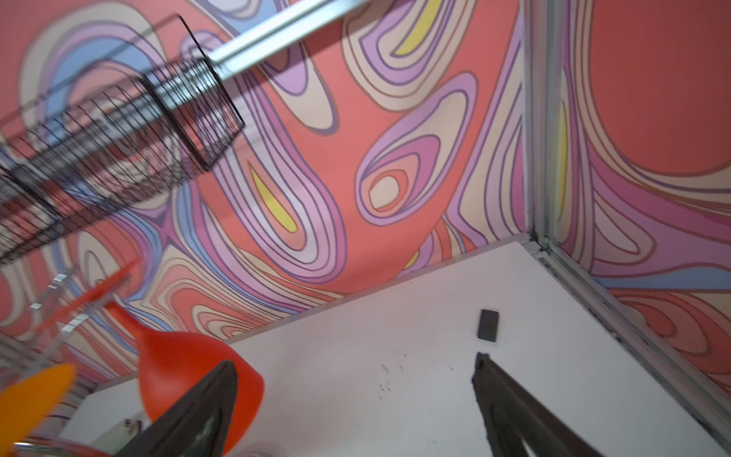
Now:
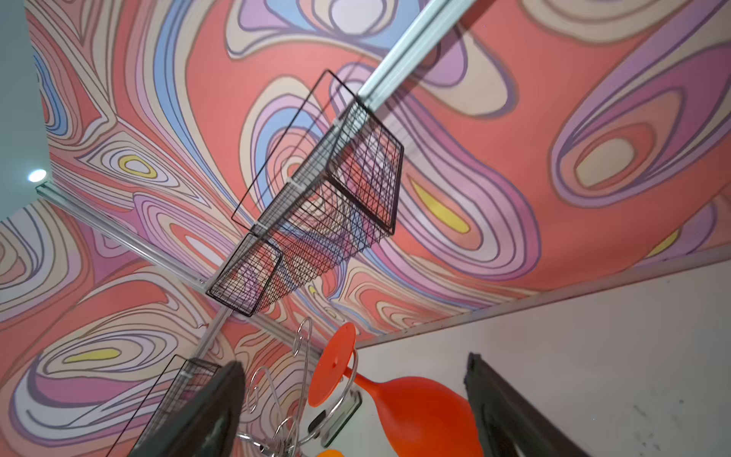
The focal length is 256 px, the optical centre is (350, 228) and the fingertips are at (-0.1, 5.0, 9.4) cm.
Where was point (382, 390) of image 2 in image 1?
[154, 336]
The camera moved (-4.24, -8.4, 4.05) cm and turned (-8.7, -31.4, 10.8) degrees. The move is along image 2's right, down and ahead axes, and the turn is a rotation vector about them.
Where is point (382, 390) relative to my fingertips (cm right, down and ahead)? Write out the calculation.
In image 1: (154, 336)
Lens distortion: small
Without the rotation = (154, 336) rotated by (8.7, 31.4, -10.8) degrees = (341, 292)
Parallax in y = 292 - 390 = -98 px
Pixels from centre = 292 - 228 = 64 px
Depth = (focal length * move down - pixels from centre * move ahead) / parallax = (256 * (-8.4) - 64 * 4.05) / (-98) = (-2150.4 - 259.2) / (-98) = -2409.6 / (-98) = 24.6 cm
Right of the camera ≈ 3.1 cm
Down from the camera ≈ 14.6 cm
Offset = (right, down, depth) - fingertips = (3.1, 14.6, 24.6) - (-0.1, 5.0, 9.4) = (3.2, 9.6, 15.2) cm
Between the fingers? no
